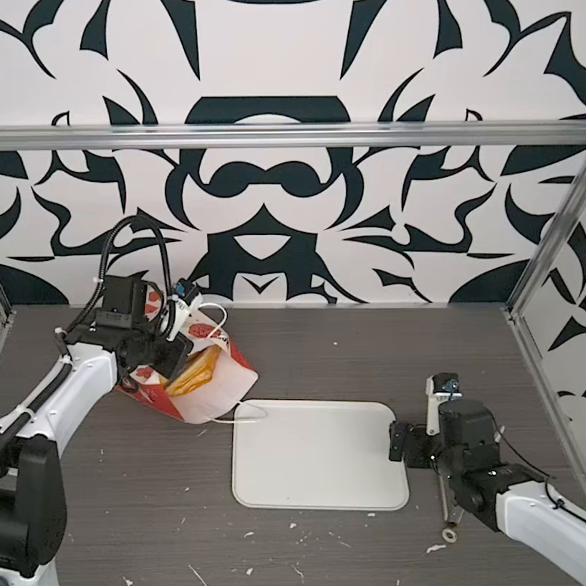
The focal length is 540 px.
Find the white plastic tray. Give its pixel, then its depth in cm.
(332, 457), 98.1 cm
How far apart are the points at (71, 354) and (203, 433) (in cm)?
42.5
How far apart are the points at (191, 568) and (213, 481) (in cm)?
15.3
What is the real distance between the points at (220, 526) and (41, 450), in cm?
48.8
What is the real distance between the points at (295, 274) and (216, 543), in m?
0.612
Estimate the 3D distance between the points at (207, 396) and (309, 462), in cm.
23.5
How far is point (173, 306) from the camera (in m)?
0.808
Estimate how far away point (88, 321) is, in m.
0.744
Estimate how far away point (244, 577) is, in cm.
85.8
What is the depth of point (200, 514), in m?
0.930
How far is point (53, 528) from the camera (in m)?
0.534
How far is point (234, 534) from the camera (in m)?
0.899
